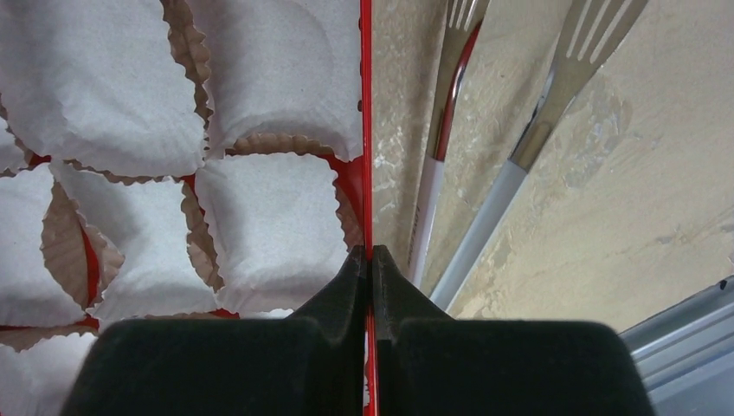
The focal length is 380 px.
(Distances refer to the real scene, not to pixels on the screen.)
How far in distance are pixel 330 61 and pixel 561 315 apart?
25.5 centimetres

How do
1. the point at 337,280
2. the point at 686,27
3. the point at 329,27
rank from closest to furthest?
the point at 337,280 → the point at 329,27 → the point at 686,27

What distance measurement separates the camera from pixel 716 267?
299 millimetres

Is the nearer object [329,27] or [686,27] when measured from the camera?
[329,27]

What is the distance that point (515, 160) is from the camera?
199 mm

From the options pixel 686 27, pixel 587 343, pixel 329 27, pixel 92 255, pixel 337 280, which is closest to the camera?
pixel 587 343

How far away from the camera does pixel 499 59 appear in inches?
7.44

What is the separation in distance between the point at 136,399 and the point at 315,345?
0.051 feet

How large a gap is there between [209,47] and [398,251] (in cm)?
14.6

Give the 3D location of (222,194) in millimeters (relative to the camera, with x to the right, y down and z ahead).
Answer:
(-68, -9, 167)

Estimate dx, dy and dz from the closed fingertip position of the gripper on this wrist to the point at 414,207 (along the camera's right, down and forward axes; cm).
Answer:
(2.5, -1.9, 6.9)

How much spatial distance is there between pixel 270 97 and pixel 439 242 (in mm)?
132

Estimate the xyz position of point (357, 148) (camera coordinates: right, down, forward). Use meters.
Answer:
(-0.007, -0.028, 0.162)

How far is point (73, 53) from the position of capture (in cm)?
14.2

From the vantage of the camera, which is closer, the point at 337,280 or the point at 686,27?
the point at 337,280

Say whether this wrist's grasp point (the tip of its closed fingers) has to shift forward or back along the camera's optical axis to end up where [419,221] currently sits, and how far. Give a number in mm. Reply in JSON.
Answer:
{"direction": "forward", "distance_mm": 49}

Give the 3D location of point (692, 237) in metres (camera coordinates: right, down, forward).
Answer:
(0.238, 0.018, 0.277)

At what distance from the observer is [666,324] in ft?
1.056

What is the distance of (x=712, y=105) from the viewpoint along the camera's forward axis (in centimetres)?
22.7

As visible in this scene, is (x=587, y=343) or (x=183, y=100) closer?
(x=587, y=343)

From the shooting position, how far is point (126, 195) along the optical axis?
0.163 m

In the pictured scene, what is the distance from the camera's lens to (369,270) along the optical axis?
11.8cm

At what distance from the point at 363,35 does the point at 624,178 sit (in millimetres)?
197

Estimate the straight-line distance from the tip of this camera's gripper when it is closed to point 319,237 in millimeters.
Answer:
32

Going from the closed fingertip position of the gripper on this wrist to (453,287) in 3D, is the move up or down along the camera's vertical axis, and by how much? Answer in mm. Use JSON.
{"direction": "down", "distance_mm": 32}

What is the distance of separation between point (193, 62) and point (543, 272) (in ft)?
0.803

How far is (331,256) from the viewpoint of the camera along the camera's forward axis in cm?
17.3
